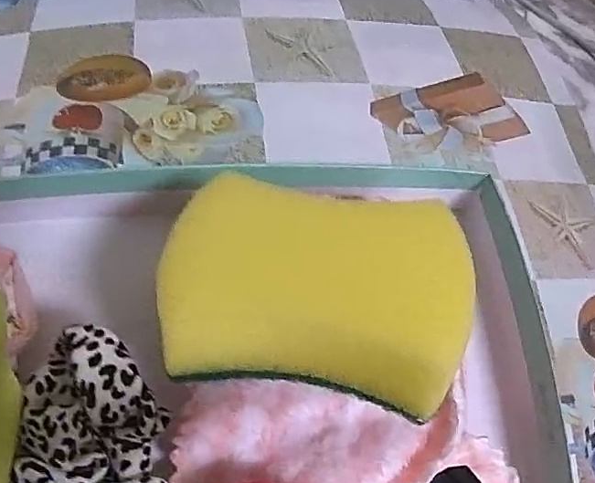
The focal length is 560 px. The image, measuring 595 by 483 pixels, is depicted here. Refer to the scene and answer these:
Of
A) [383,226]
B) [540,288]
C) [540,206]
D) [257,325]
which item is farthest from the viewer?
[540,206]

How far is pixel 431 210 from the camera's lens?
0.635ft

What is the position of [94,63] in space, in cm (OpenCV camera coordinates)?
(-11.2, -10.5, 29.8)

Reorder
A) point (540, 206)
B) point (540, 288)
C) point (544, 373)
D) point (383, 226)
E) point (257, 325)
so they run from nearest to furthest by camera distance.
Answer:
point (257, 325) < point (383, 226) < point (544, 373) < point (540, 288) < point (540, 206)

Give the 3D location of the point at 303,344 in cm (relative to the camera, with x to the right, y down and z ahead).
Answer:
(0.2, 3.0, 16.1)

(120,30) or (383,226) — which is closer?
(383,226)

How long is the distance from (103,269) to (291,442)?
109 millimetres

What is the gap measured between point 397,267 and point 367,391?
0.128 ft

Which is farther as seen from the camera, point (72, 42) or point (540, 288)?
point (72, 42)

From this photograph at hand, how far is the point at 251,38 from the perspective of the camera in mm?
323

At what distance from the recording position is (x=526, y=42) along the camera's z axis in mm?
371

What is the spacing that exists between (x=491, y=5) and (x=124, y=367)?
14.84 inches

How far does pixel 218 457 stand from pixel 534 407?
136 mm

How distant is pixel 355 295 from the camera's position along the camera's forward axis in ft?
0.543

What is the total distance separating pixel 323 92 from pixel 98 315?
173mm

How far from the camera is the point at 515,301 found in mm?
240

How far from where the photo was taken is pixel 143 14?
325mm

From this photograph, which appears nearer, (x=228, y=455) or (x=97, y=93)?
(x=228, y=455)

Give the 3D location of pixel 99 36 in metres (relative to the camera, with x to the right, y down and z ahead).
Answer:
(-0.114, -0.128, 0.310)

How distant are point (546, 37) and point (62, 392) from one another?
406 millimetres

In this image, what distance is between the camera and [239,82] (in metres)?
0.302

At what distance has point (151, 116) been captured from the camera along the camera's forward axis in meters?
0.282

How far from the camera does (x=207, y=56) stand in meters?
0.311
